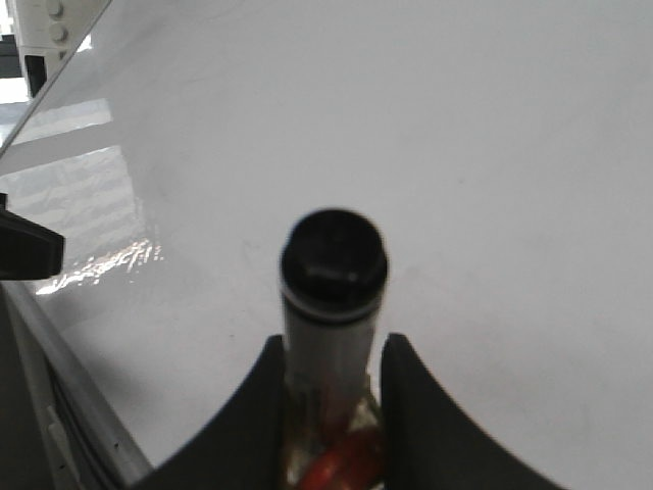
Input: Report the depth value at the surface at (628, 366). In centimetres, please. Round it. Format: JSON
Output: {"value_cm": 21}
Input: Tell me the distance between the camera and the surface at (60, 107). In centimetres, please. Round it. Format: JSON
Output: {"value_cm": 64}
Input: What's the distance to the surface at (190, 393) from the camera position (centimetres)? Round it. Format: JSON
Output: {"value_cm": 32}
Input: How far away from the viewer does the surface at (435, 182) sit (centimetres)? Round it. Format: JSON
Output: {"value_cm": 29}
